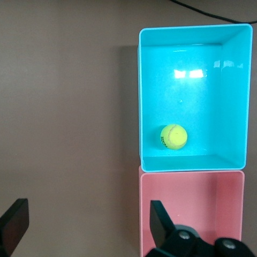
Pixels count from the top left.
The yellow-green tennis ball at pixel x=173, y=136 is at a depth of 51.0 centimeters.
The blue bin at pixel x=189, y=91 is at a depth of 55.8 centimeters.
The pink bin at pixel x=189, y=209 is at a depth of 59.5 centimeters.
The width across the yellow-green tennis ball at pixel x=173, y=136 works out to 6.5 centimeters.
Taking depth into account, the yellow-green tennis ball at pixel x=173, y=136 and the pink bin at pixel x=189, y=209 are 24.2 centimeters apart.
